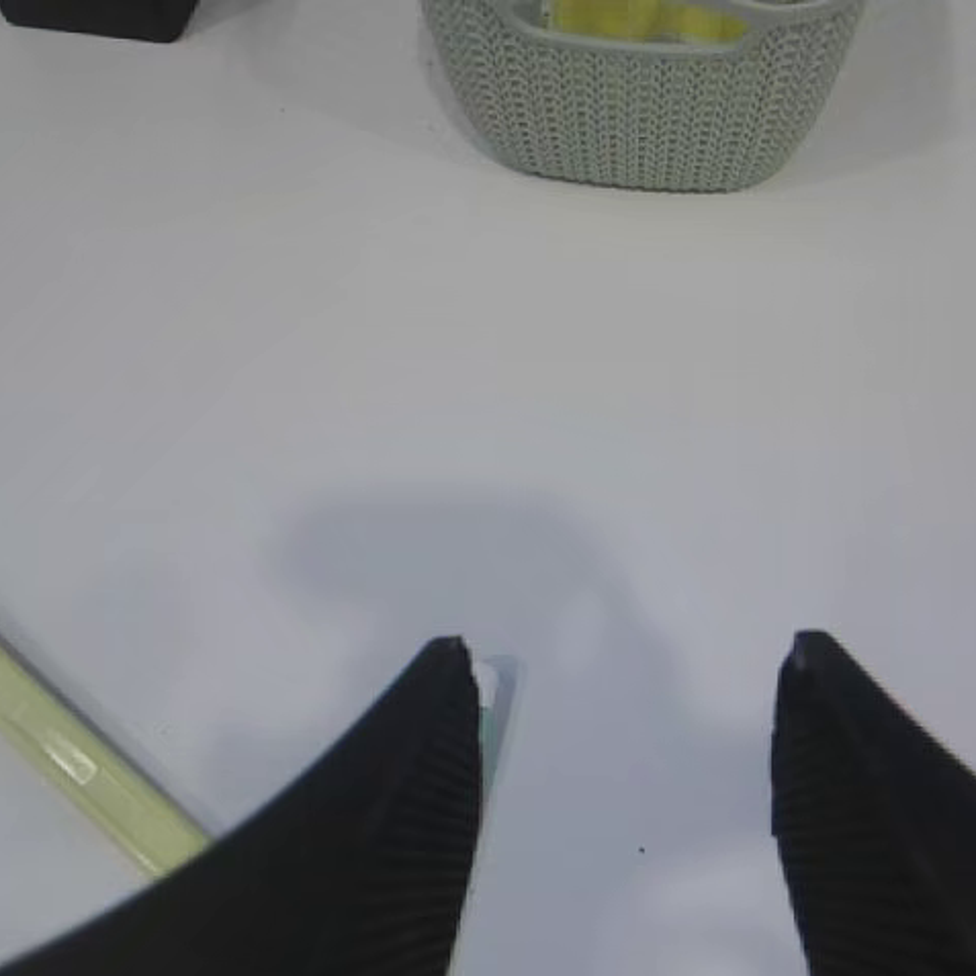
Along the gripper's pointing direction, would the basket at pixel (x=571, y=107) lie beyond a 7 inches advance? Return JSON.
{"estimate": true}

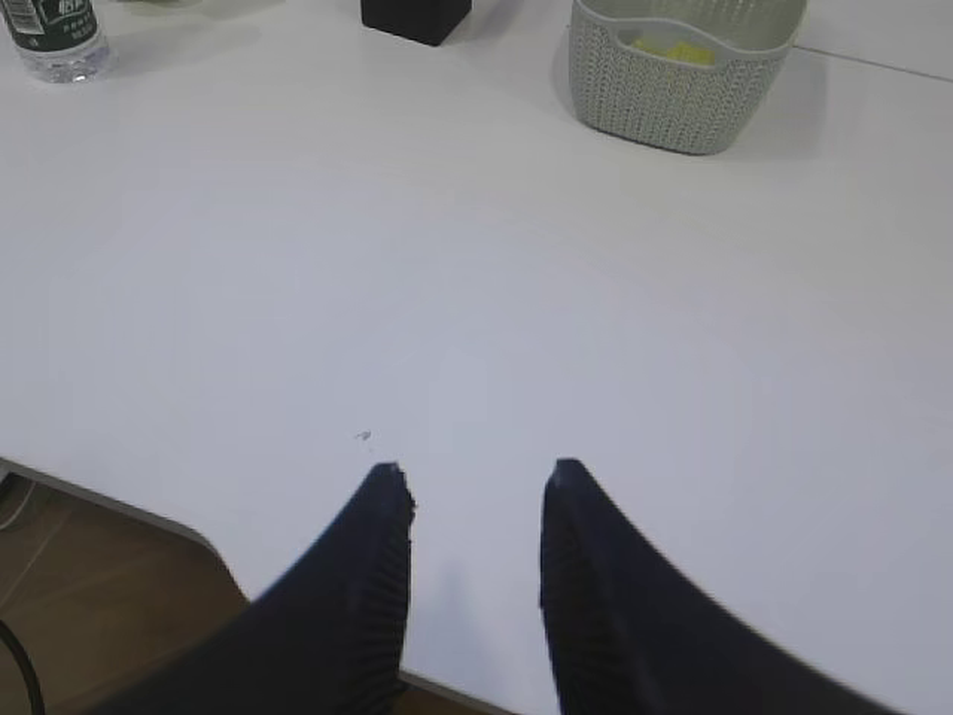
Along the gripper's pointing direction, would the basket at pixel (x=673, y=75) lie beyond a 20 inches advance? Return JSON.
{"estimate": false}

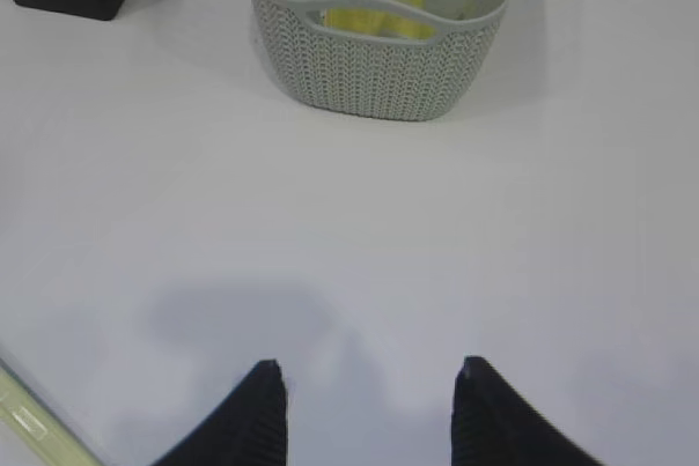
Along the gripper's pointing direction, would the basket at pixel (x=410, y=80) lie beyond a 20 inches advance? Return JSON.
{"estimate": false}

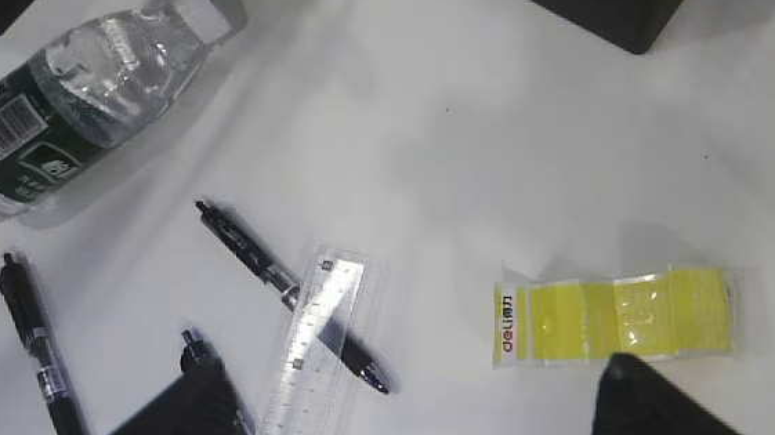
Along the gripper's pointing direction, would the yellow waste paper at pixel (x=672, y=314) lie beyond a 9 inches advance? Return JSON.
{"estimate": false}

